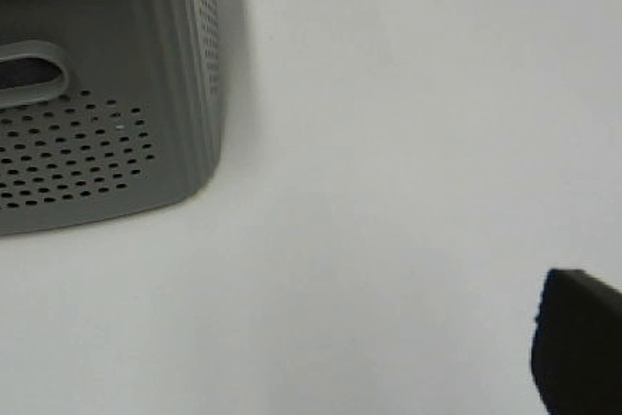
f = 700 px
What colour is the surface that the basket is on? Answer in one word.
White
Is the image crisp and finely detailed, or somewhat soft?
The image is somewhat soft and grainy, with little fine detail.
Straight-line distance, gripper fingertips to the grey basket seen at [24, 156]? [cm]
28.0 centimetres
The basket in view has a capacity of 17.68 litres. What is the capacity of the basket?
The basket has a capacity of 17.68 litres.
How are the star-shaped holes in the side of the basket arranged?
The holes are not star-shaped; they are small rounded holes arranged in rows.
